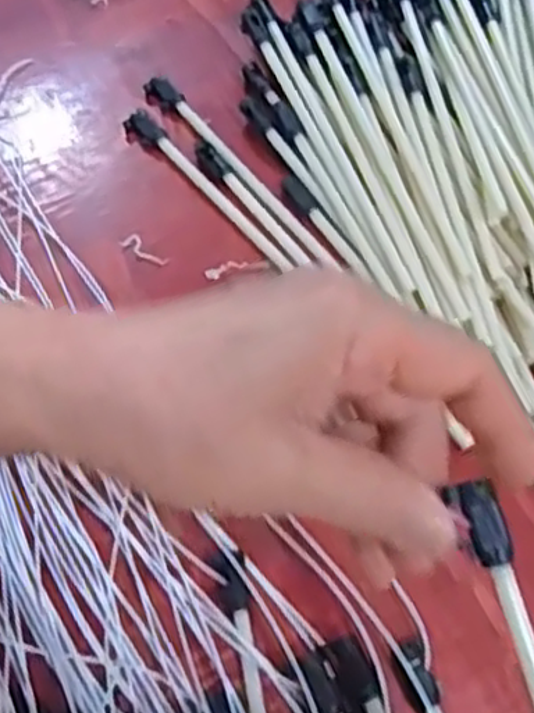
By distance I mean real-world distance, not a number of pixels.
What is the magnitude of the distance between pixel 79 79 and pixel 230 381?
12.34 inches

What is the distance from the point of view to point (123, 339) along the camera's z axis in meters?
0.227

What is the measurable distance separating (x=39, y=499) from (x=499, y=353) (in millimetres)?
212

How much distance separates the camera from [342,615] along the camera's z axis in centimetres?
36.6

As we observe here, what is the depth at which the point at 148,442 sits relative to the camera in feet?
0.734

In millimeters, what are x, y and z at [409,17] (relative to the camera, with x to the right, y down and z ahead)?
(80, -191, 479)

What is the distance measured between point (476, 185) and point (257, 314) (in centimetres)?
24.1

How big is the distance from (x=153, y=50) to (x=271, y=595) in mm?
308

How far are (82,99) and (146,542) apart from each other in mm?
248

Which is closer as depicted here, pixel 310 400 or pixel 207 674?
pixel 310 400

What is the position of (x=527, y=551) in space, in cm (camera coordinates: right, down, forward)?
(10.5, 7.8, 37.7)

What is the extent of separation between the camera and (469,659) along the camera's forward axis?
364 mm

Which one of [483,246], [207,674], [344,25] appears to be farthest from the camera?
[344,25]

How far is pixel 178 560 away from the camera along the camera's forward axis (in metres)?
0.359

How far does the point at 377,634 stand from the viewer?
0.363 metres

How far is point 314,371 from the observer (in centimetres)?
23.5

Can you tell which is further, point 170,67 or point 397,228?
point 170,67

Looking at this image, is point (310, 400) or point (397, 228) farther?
point (397, 228)

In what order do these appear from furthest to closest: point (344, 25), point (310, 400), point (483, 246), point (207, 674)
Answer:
point (344, 25) → point (483, 246) → point (207, 674) → point (310, 400)

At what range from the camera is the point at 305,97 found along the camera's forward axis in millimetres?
456

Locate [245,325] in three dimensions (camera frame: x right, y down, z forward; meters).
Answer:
(-0.006, -0.009, 0.231)

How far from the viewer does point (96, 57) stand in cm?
48.1

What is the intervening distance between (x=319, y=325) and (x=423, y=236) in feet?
0.685
